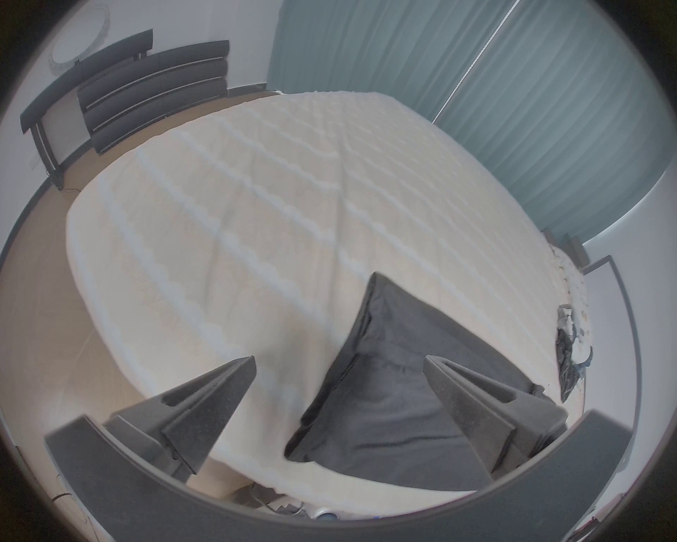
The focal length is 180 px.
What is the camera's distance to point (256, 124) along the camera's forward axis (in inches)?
10.96

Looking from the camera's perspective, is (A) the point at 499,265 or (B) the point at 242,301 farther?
(A) the point at 499,265

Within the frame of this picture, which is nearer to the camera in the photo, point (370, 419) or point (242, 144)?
point (370, 419)

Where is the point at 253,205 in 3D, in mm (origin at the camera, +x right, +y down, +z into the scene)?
(-102, -79, 201)

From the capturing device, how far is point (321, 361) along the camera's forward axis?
156 millimetres

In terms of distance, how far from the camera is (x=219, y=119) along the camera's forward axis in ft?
0.806

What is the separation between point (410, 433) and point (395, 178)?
398 millimetres

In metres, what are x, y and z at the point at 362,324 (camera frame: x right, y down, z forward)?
(0.025, 0.055, 0.184)

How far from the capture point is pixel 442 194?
1.232 ft

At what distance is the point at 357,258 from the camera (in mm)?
219

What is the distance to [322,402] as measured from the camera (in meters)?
0.139

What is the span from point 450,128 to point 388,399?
163.8 cm

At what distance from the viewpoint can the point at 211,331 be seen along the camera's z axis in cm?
13.3

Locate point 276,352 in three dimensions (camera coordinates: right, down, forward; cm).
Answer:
(-5.3, 7.0, 14.7)

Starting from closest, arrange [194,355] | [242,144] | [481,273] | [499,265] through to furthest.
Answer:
[194,355] < [242,144] < [481,273] < [499,265]

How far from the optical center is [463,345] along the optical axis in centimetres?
20.9

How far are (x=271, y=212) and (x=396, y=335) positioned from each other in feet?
0.658

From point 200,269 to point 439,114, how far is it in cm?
164.4

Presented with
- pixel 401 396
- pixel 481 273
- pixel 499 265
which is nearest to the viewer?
pixel 401 396

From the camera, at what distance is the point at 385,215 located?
10.56 inches

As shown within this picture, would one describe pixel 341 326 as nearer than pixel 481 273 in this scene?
Yes

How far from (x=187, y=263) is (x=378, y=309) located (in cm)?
20.4

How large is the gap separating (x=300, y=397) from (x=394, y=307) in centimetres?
13.5
